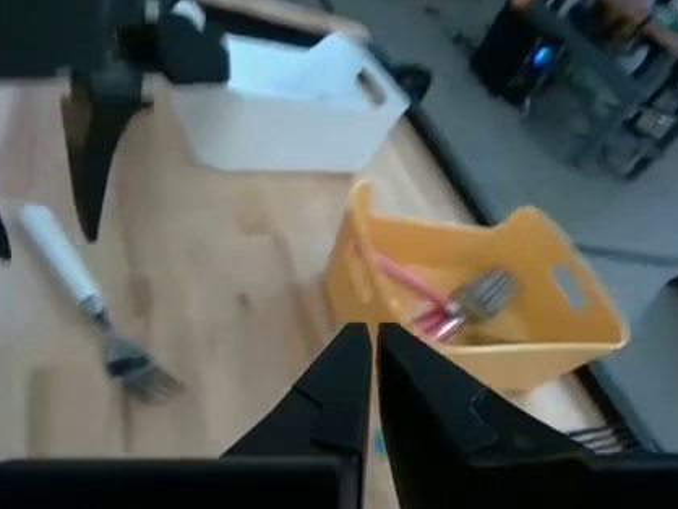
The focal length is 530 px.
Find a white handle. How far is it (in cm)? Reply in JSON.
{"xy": [41, 226], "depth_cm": 33.4}
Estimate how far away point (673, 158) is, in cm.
414.2
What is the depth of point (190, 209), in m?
0.399
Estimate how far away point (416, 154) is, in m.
0.608
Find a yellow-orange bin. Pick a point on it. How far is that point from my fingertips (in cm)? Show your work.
Where the fingertips would meet: at (384, 352), depth ~ 10.9 cm
Yellow-orange bin: at (557, 328), depth ~ 42.0 cm
Ahead = object depth - fingertip depth = 42.0 - 10.9 = 31.1 cm
Right of the fingertips ~ 16.7 cm
Down from the fingertips ~ 3.4 cm
Straight-line distance = sqrt(ahead**2 + right**2 + down**2) = sqrt(31.1**2 + 16.7**2 + 3.4**2) = 35.5 cm
